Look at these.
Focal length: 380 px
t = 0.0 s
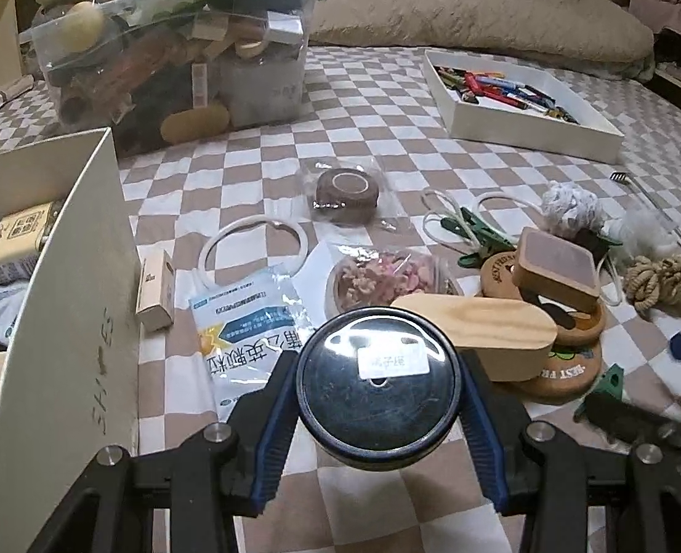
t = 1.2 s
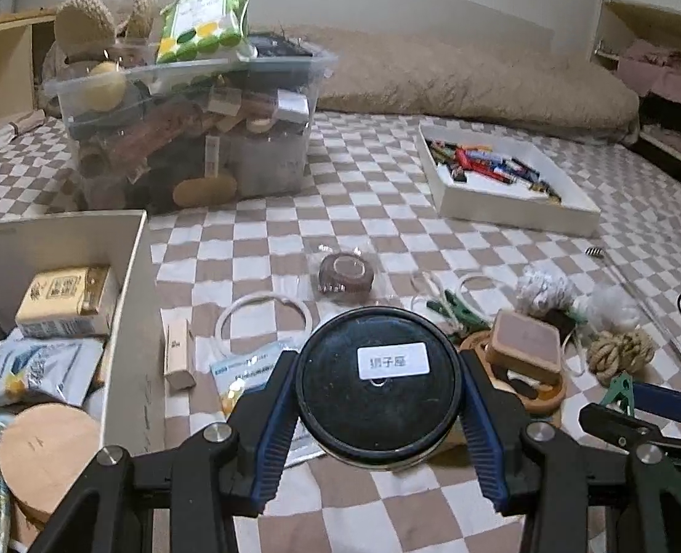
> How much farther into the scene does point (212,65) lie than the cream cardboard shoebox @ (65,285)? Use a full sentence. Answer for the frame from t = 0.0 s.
From the viewpoint, point (212,65) is farther than the cream cardboard shoebox @ (65,285) by approximately 10.3 inches.
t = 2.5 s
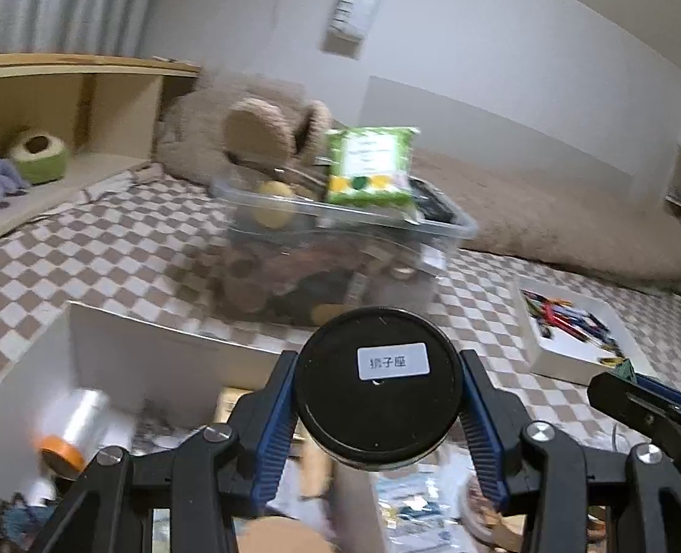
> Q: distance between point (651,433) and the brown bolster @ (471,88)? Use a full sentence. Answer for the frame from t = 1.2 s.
Point (651,433) and the brown bolster @ (471,88) sit about 38.3 inches from each other.
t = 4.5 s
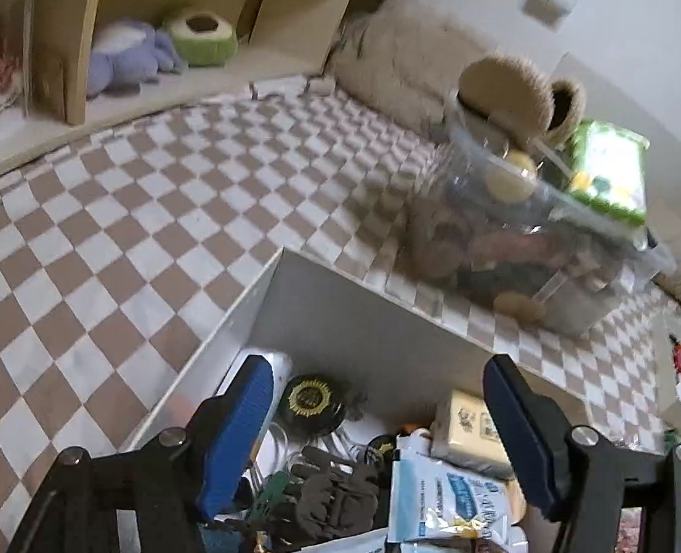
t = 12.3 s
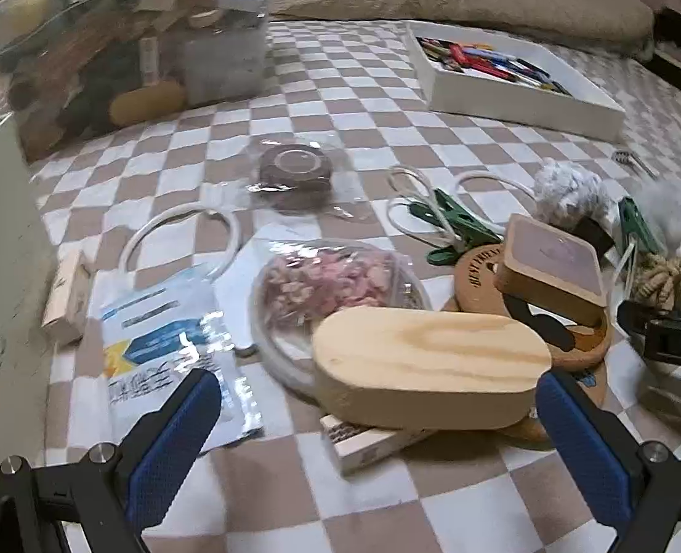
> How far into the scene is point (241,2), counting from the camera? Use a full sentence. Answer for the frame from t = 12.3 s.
The camera sees point (241,2) at a depth of 12.5 inches.
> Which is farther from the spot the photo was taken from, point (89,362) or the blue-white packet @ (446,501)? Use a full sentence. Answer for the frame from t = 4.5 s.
Of the pair point (89,362) and the blue-white packet @ (446,501), the one farther out is point (89,362).
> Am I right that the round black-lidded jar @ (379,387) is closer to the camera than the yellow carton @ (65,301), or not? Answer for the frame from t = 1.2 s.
yes
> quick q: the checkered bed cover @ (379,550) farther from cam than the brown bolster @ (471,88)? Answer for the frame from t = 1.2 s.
no
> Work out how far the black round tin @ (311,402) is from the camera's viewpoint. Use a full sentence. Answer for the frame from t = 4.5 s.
Seen from the camera, the black round tin @ (311,402) lies at a depth of 10.3 inches.
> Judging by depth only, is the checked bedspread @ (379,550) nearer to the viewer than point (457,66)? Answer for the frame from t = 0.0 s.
yes
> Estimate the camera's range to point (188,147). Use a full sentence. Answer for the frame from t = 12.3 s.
Relative to the camera, point (188,147) sits at a depth of 12.2 inches.
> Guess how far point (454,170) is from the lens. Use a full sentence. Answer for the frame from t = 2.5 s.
Measured from the camera, point (454,170) is 43.4 inches away.
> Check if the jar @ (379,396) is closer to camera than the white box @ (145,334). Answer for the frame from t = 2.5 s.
yes
